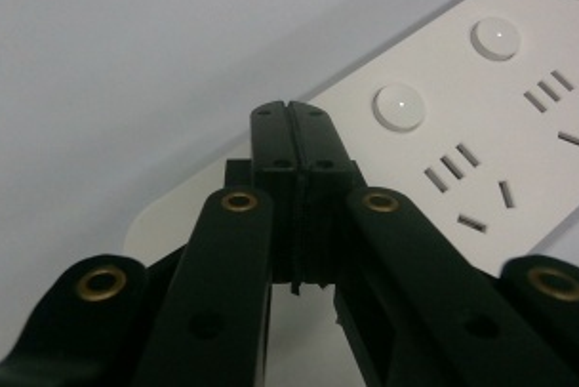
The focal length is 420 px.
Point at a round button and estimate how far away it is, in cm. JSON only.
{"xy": [399, 105], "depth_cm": 11.8}
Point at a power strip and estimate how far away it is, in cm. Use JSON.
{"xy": [499, 113], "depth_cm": 12.1}
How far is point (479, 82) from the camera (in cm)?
12.4
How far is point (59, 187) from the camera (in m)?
0.138
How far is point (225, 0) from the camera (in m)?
0.169
